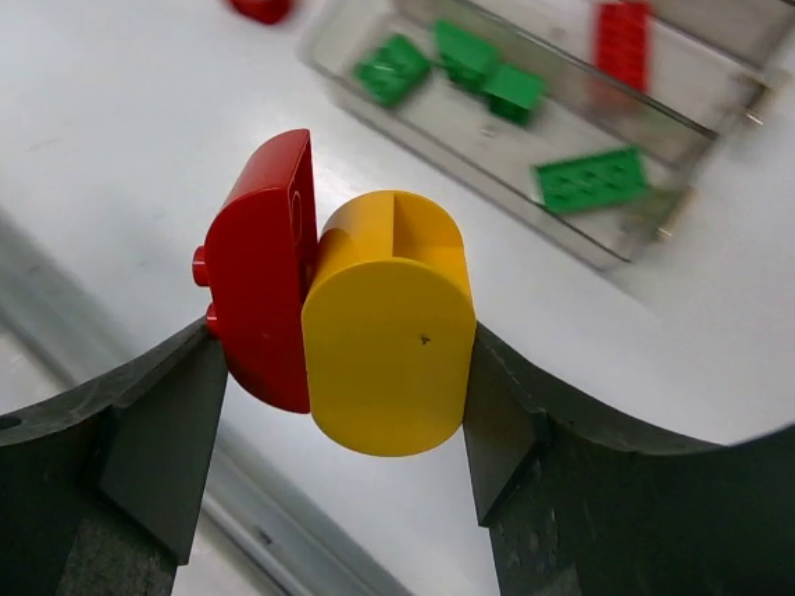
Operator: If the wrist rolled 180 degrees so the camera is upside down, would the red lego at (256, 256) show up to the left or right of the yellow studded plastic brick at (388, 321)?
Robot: Right.
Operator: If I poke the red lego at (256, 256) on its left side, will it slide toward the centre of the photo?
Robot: Yes.
